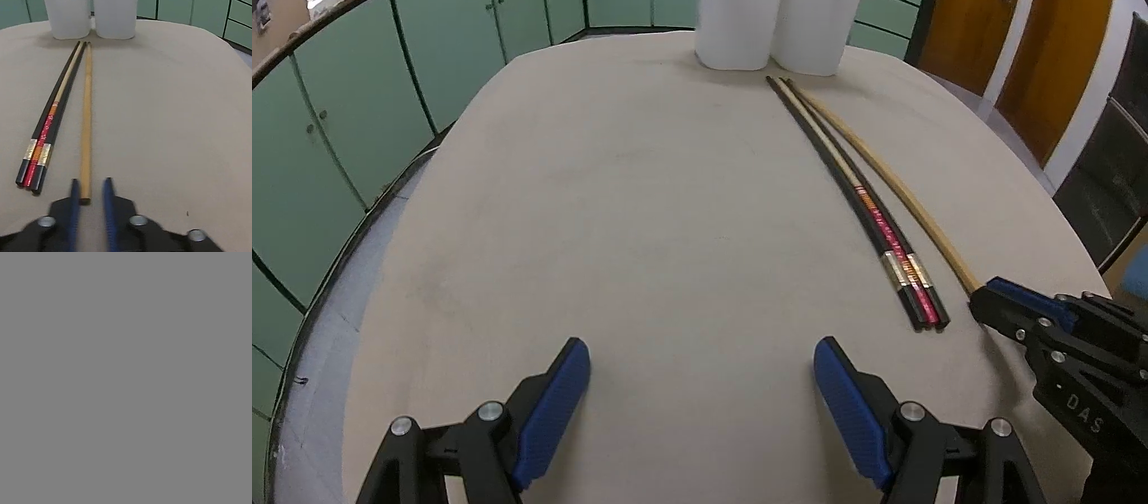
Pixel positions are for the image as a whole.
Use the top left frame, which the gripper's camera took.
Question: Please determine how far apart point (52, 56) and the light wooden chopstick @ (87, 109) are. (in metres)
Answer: 0.133 m.

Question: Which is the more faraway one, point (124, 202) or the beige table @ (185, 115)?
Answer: The beige table @ (185, 115).

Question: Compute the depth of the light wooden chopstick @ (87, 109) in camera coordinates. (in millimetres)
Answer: 167 mm.

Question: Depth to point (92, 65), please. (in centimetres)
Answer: 22.8 cm.

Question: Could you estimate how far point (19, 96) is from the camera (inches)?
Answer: 7.2 in.

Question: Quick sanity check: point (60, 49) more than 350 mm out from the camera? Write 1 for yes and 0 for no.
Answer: 0

